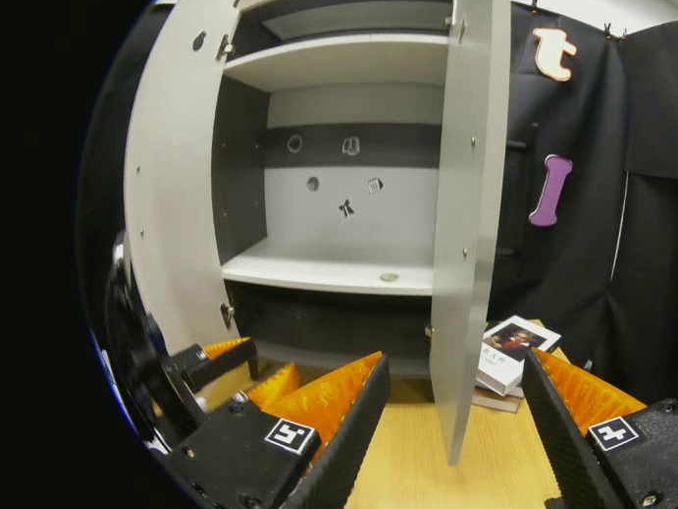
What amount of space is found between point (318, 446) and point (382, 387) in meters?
0.066

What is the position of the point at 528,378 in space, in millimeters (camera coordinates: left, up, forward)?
(-86, -71, 111)

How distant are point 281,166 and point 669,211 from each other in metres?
1.221

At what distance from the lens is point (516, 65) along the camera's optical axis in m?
0.713

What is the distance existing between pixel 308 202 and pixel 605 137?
1.098 metres

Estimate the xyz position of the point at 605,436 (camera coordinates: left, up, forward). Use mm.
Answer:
(-68, -63, 41)

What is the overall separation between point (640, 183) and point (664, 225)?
0.735ft

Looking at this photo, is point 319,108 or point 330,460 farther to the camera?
point 319,108

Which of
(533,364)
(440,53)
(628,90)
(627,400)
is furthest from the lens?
(628,90)

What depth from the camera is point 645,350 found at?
56.7cm

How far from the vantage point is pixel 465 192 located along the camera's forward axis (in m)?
0.242

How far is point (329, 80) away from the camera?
55.4cm

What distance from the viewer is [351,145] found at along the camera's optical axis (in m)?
0.658

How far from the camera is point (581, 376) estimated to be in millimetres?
83

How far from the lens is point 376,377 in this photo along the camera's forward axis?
0.130 metres

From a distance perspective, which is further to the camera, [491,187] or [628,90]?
[628,90]

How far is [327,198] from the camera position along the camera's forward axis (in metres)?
0.719

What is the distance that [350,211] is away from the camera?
0.717 m

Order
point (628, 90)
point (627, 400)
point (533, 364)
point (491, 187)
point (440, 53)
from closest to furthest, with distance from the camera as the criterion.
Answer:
1. point (627, 400)
2. point (533, 364)
3. point (491, 187)
4. point (440, 53)
5. point (628, 90)

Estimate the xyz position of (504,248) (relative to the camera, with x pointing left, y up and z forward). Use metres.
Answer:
(-0.584, 0.027, 0.941)

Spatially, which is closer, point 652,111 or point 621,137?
point 652,111

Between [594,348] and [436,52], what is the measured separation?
1.439 metres

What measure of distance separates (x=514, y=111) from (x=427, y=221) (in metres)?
0.607
